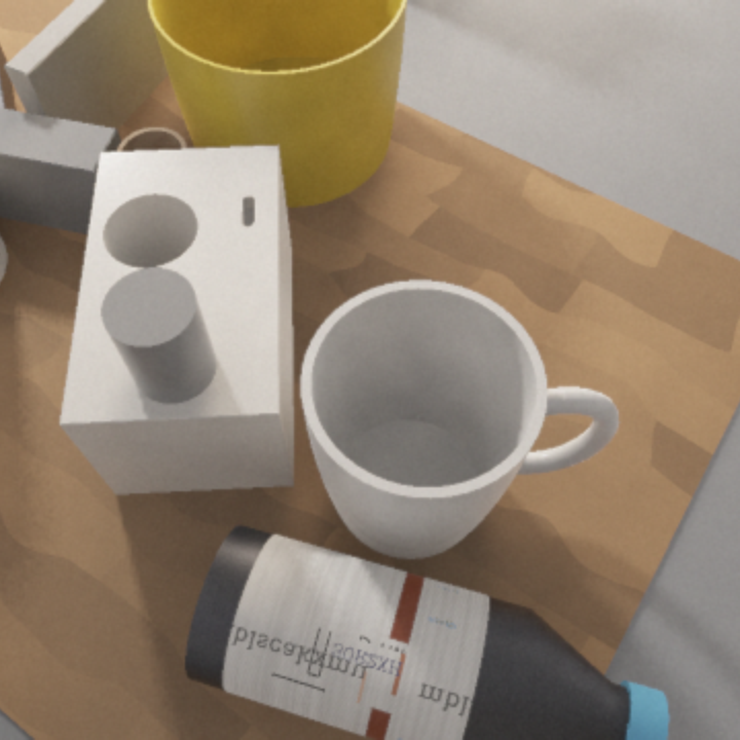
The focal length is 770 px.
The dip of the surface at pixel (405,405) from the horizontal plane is 82 degrees.
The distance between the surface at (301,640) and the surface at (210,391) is 99 mm.
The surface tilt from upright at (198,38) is 4 degrees.
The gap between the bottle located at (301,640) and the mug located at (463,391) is 10 mm.
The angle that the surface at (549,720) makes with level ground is 35 degrees.
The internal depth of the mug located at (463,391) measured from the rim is 100 mm.
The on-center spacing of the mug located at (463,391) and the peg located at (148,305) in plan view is 99 mm.
